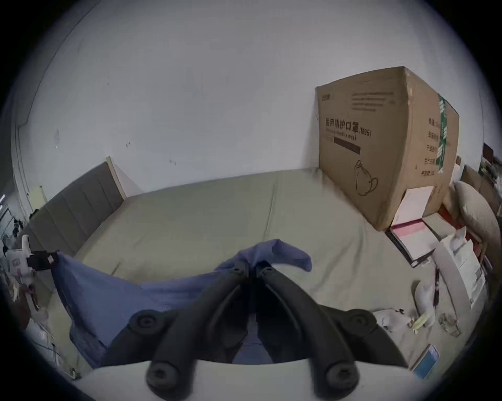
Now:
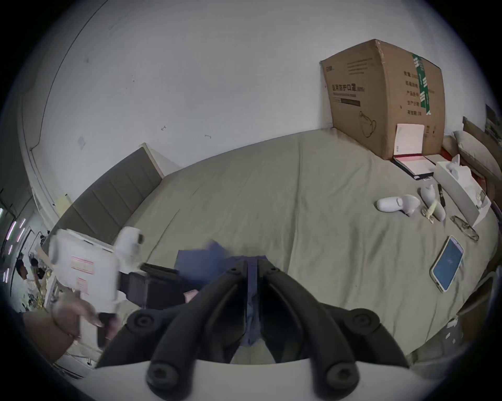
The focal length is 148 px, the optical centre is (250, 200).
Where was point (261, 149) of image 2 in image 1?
[228, 190]
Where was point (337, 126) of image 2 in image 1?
[323, 168]
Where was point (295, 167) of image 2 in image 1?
[259, 235]
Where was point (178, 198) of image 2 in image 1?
[124, 242]
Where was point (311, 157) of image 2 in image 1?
[284, 219]
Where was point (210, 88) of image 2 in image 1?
[181, 105]
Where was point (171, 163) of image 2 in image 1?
[133, 184]
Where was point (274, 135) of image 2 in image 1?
[247, 171]
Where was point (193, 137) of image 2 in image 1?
[157, 161]
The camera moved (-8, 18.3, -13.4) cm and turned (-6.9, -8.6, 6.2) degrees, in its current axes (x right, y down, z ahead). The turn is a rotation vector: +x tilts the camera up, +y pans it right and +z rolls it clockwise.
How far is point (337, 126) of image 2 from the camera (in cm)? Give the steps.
In image 1: (323, 168)
Lens distortion: too large to triangulate
Depth by eye ~ 83.5 cm
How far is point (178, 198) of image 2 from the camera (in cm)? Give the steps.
In image 1: (124, 242)
Lens distortion: too large to triangulate
Depth by eye ~ 71.1 cm
